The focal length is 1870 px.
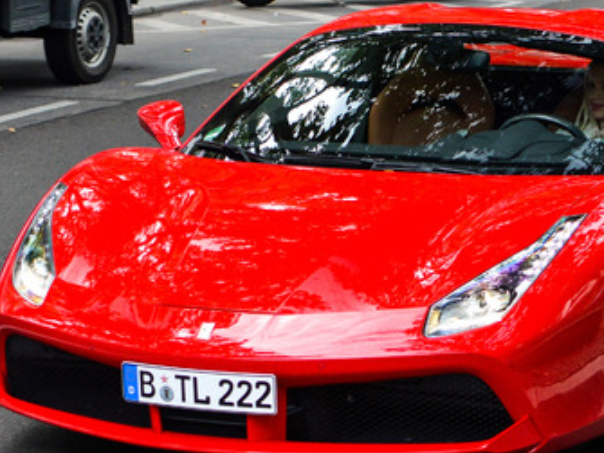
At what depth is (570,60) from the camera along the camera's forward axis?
6153mm

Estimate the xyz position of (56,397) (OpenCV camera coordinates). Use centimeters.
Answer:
(-68, 48, 518)

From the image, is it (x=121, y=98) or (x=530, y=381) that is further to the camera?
(x=121, y=98)

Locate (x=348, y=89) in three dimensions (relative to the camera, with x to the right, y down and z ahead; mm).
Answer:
(155, -454, 6190)

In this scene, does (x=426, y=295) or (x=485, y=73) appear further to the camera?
(x=485, y=73)

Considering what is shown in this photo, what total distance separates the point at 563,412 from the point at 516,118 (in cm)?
134

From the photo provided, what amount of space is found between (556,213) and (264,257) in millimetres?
820

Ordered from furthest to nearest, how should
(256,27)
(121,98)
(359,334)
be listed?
(256,27) > (121,98) > (359,334)

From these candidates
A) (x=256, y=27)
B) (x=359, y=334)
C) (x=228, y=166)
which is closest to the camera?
(x=359, y=334)

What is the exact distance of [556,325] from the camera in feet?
16.0

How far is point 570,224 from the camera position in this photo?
16.9 feet

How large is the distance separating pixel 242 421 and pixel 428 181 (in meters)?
1.08

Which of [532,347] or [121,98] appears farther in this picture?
[121,98]

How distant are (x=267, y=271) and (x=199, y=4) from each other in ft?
49.3

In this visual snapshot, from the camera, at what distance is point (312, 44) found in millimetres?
6499

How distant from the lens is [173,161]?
19.5 feet

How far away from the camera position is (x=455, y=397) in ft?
15.9

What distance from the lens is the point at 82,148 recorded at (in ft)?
37.1

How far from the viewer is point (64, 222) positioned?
552cm

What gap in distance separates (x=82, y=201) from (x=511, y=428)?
1572 millimetres

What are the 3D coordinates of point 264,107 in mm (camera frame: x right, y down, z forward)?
(-126, -395, 6207)

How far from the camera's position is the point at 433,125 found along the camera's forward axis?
600 cm

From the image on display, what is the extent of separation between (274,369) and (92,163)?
1.48 meters
